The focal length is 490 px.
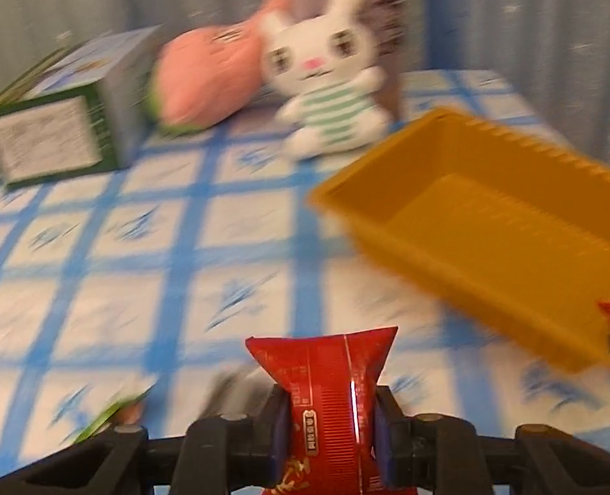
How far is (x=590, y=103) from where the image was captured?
0.73m

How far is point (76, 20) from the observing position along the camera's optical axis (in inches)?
32.61

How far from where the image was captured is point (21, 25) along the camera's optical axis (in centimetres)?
88.3

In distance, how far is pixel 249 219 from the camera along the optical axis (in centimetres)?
48.6

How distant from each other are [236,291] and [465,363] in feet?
0.65

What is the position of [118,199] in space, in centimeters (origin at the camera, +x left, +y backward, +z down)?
(22.0, -54.5, -5.9)

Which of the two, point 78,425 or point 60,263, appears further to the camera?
point 60,263

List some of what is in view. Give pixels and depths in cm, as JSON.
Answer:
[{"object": "checked tablecloth", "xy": [84, 283], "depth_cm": 44.1}, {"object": "red snack packet", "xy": [330, 418], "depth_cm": 13.1}]

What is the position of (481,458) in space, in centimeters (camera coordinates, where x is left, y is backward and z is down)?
(-3.2, -7.8, 3.8)

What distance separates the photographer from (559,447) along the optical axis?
80 millimetres

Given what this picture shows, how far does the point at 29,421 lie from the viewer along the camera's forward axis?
32.6cm

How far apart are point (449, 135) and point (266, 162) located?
21.3cm

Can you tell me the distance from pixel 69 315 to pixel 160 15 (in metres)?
0.66

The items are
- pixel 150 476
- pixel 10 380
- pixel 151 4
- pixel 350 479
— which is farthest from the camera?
pixel 151 4

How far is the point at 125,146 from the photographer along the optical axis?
589 mm

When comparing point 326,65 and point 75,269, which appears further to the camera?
point 326,65

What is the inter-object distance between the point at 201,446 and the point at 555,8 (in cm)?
80.9

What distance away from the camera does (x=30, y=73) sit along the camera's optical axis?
0.63 metres
